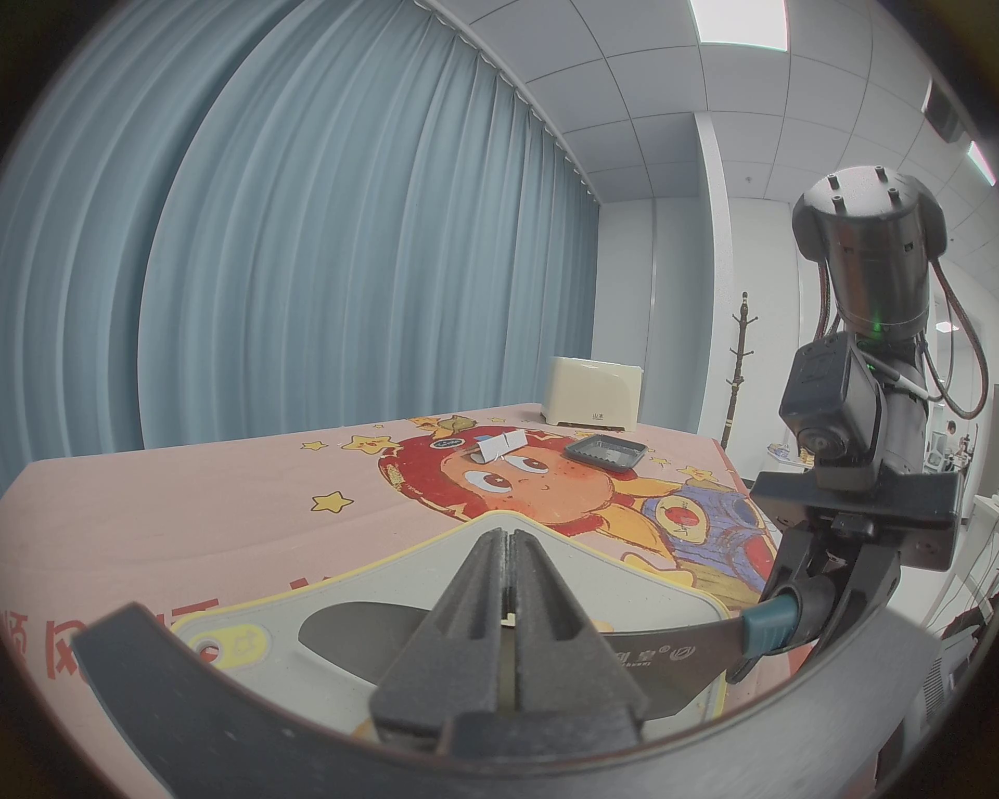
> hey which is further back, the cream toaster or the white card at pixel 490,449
cream toaster
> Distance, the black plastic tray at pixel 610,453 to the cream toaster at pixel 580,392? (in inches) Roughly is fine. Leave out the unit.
8
